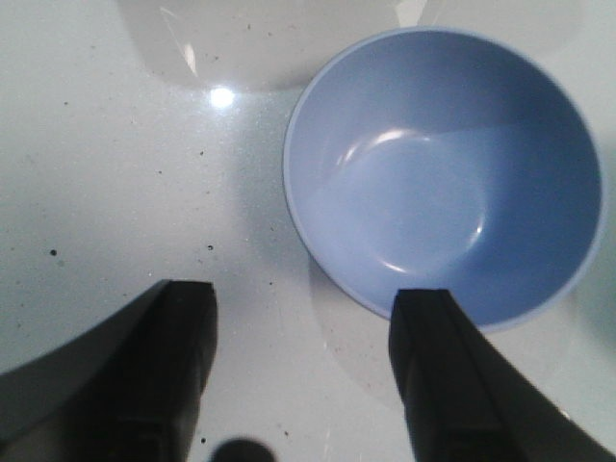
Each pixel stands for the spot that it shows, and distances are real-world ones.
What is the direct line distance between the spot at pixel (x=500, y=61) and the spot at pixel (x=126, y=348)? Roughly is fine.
205 mm.
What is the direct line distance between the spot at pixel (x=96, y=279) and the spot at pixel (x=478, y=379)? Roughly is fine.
204 mm.
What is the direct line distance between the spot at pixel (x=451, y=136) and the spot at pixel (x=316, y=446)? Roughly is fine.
168 mm.
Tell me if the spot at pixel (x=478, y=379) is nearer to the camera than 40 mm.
No.
